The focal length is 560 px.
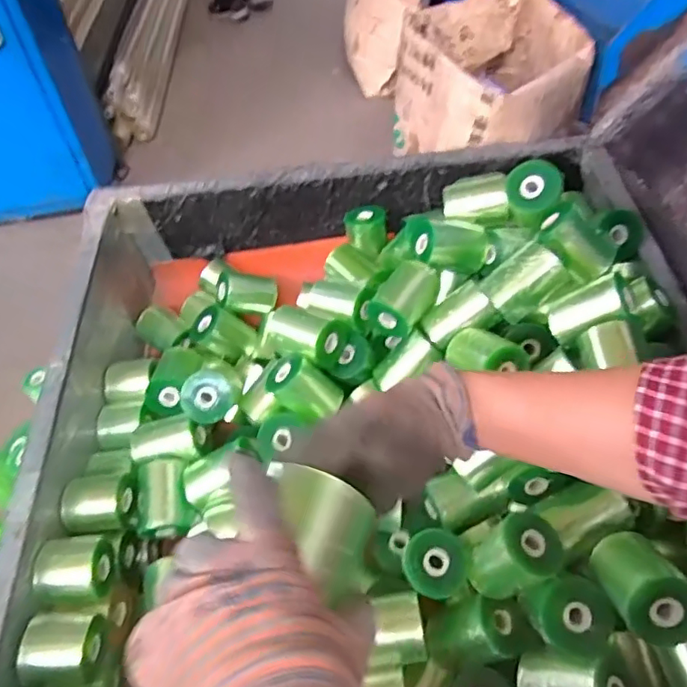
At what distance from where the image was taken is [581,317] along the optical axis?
63.4 centimetres

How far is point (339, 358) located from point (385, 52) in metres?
1.29

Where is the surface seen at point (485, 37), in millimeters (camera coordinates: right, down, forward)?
(261, -563, 1040)

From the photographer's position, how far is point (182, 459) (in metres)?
0.72

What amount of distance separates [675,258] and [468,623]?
524 mm

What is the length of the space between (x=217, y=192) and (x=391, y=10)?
1084mm

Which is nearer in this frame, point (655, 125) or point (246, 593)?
point (246, 593)

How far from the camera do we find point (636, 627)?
48.5cm

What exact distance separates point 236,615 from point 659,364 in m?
0.26

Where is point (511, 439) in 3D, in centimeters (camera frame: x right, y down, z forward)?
(10.3, 5.9, 34.5)

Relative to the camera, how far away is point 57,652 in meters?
0.56

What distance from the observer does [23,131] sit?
1346 mm

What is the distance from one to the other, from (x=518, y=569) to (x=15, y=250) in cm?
140.1

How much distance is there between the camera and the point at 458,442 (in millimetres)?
349

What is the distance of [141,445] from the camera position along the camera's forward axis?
73.5cm

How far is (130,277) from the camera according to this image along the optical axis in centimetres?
95.3

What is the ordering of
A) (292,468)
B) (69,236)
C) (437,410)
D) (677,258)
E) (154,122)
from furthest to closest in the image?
1. (154,122)
2. (69,236)
3. (677,258)
4. (437,410)
5. (292,468)

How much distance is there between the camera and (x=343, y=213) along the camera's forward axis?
936 mm

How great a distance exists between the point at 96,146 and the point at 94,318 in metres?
0.73

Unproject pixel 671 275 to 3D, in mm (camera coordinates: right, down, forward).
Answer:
(419, -87, 720)

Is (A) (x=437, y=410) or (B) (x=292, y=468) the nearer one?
(B) (x=292, y=468)

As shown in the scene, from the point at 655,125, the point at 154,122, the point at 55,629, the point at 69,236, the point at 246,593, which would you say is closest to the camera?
the point at 246,593

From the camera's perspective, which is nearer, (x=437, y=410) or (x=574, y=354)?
(x=437, y=410)
